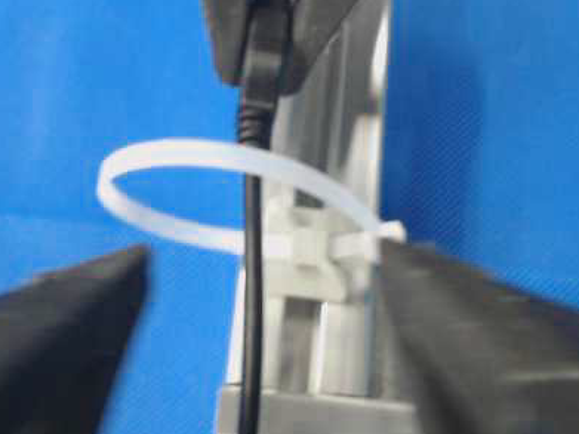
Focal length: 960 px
(1) Order the spot at pixel (339,421) and the spot at pixel (68,67) by distance to the camera: which is closest?
Solution: spot at pixel (339,421)
(2) Quick one: depth of the spot at pixel (91,147), in m? Just the number.
Solution: 0.255
(3) The spot at pixel (570,12) — depth, in m? Just the number.
Solution: 0.271
(4) Could you estimate how far the spot at pixel (187,185) is from the camera, in m? Just the number.
Solution: 0.250
(5) Estimate how far from the lens the spot at pixel (573,159) is. [m] Just the number.
Solution: 0.253
(6) Tell me the distance from the viewpoint to the spot at pixel (548,190). [m] Just the number.
Solution: 0.250
